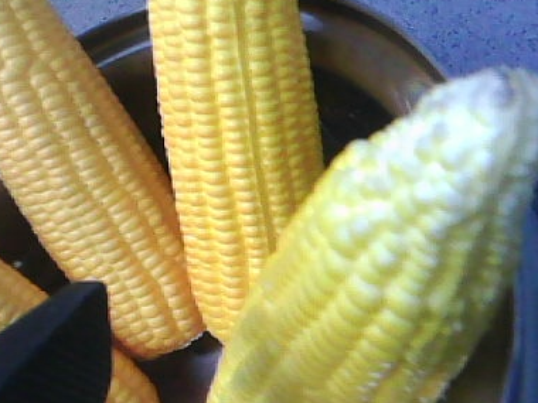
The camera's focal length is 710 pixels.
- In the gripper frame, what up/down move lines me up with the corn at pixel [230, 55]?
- Up by 2.8 cm
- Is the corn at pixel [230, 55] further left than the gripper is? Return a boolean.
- True
